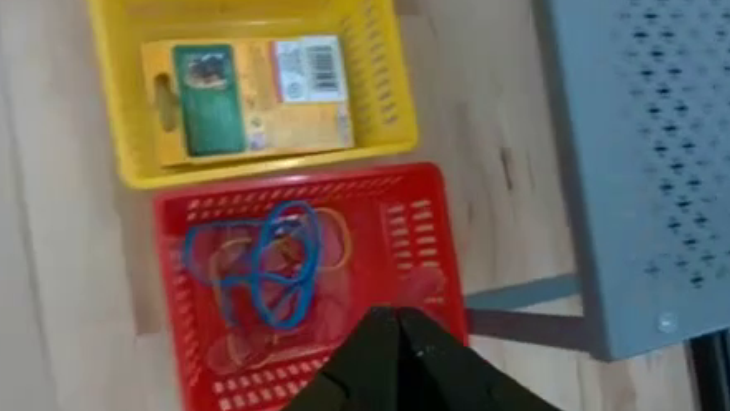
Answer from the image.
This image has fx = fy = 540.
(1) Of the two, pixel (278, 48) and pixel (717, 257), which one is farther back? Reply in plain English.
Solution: Pixel (278, 48) is the farther one.
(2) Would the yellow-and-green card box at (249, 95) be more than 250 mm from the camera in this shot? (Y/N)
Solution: Y
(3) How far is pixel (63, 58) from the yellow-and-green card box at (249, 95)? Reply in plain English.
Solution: Around 100 mm.
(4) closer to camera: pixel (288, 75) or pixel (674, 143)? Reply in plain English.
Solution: The closer one is pixel (674, 143).
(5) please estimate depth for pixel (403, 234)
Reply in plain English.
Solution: Close to 327 mm.
